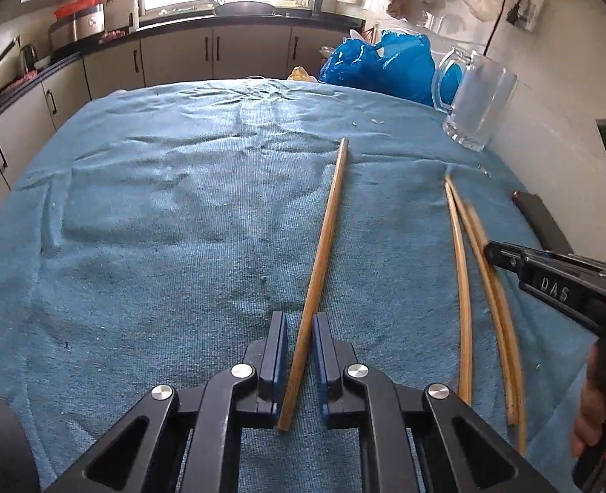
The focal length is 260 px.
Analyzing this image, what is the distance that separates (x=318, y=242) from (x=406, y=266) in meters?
0.060

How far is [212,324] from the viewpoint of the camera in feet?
0.395

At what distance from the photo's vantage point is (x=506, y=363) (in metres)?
0.120

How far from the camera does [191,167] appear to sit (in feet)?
0.624

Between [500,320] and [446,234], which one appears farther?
[446,234]

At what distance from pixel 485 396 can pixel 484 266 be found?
10.1 centimetres

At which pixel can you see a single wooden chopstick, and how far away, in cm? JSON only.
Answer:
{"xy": [323, 240], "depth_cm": 16.1}

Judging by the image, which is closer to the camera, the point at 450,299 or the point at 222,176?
the point at 450,299

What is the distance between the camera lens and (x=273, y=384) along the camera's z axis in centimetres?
7.4

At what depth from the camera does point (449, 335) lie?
13.4 cm

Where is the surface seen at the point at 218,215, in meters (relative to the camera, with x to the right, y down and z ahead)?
(-0.055, -0.021, 0.164)

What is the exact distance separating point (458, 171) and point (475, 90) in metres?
0.155

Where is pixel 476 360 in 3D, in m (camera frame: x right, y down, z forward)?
(0.109, 0.070, 0.125)

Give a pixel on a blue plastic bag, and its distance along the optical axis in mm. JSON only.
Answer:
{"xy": [383, 65], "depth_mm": 488}

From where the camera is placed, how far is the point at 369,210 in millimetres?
188

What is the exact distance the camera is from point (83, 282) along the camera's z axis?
4.59 inches

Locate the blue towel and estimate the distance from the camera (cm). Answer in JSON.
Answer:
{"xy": [153, 232], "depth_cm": 14.8}

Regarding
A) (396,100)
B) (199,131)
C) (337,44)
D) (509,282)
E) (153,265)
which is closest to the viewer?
(153,265)

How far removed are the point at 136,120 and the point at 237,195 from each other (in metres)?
0.198

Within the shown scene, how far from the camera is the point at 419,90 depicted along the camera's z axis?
1.562 feet
